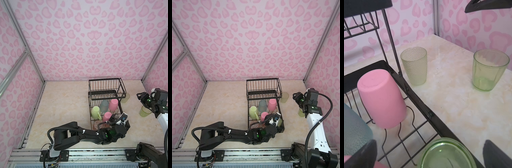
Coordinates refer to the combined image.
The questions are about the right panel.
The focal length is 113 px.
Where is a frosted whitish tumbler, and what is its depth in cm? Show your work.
Location: (414, 66)
Edges: (403, 66), (427, 65)
Apparent size = √((427 - 403)² + (66 - 65)²) = 24 px
Actual size ≈ 6.8 cm
Depth = focal length × actual size / apparent size = 113 × 6.8 / 24 = 32.0 cm
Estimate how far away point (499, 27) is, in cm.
42.4
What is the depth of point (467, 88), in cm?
34.9
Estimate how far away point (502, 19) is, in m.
0.40
